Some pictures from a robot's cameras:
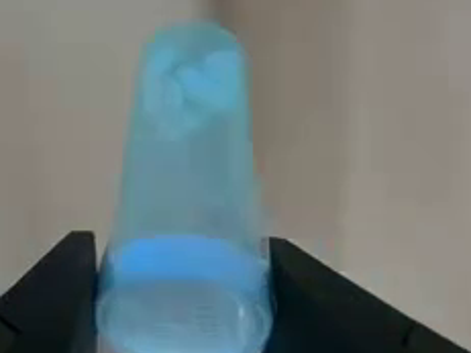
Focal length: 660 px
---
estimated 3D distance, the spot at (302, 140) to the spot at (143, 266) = 17.0 cm
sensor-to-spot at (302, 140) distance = 24.7 cm
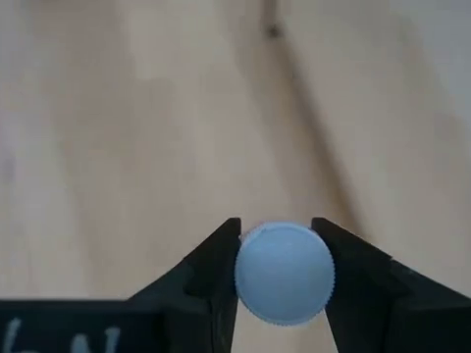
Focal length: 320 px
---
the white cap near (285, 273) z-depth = 8.4 cm
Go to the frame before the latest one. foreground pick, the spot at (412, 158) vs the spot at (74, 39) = the spot at (74, 39)
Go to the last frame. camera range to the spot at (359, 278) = 6.9 cm
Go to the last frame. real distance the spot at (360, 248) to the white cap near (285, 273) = 2.0 cm
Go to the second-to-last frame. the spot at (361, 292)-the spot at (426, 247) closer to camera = the spot at (361, 292)
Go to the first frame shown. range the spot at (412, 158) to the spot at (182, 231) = 17.9 cm
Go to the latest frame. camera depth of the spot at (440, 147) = 24.0 cm
